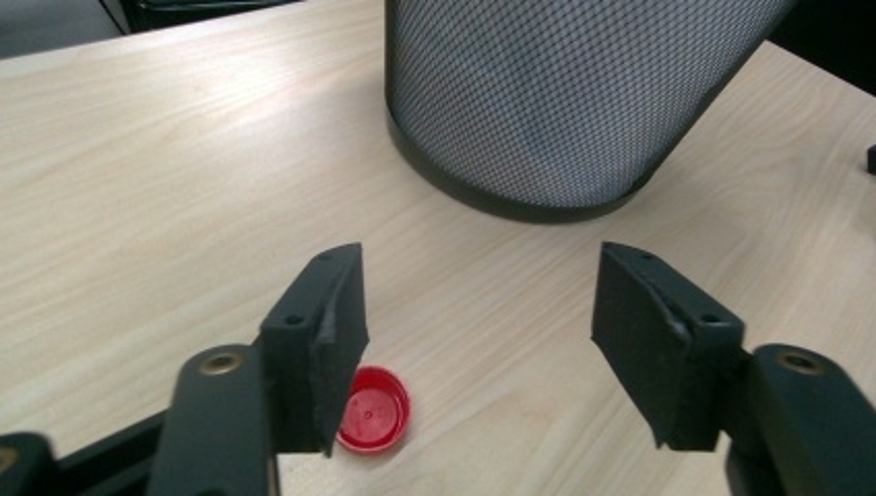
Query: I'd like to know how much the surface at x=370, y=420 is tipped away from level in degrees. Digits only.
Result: 3
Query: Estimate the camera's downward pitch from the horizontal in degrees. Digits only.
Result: 52
